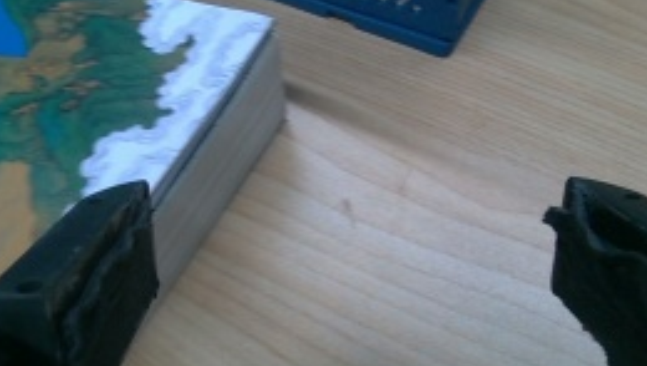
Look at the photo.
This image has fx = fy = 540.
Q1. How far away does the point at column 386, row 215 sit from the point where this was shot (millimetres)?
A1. About 162mm.

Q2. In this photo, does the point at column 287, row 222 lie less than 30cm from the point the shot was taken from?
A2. Yes.

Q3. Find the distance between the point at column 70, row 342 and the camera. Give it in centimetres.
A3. About 6.4cm.

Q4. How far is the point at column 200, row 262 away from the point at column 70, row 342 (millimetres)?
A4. About 93mm.

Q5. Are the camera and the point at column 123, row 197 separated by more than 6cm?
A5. Yes.

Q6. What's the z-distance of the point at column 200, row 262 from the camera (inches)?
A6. About 6.2in.

